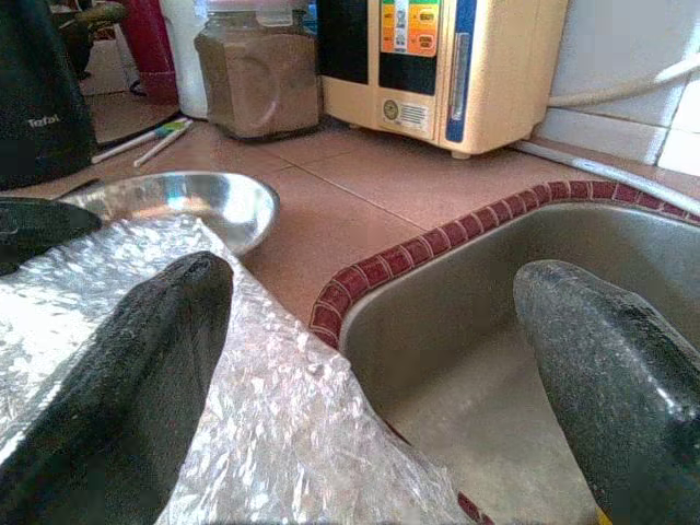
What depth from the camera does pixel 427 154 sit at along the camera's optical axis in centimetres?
44.4

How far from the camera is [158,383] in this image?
6.3 centimetres

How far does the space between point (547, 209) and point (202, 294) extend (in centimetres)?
35.3

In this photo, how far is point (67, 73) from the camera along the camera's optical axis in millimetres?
406

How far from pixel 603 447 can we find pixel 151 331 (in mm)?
73

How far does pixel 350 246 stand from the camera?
0.296 m

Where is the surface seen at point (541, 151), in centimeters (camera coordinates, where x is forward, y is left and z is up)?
(42.9, -18.9, 10.1)

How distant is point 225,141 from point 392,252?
0.969 feet

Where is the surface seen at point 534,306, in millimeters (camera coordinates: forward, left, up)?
(90, -38, -11)

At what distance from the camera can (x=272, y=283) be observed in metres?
0.259

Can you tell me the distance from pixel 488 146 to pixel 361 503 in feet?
1.141

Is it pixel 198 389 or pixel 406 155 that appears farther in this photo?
pixel 406 155

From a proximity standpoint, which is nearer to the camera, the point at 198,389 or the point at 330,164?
the point at 198,389

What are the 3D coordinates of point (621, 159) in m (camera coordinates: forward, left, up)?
(0.430, -0.269, 0.094)

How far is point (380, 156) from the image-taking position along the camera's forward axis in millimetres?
440

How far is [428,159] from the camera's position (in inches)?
17.12

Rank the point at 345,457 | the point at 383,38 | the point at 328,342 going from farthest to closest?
the point at 383,38 → the point at 328,342 → the point at 345,457

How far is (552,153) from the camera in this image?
1.377ft

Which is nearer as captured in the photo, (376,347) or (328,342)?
(328,342)

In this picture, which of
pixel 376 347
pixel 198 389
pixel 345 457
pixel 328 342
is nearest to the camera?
pixel 198 389

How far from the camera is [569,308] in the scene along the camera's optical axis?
0.255ft

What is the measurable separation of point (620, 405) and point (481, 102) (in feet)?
1.119

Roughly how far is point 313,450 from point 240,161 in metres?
0.373
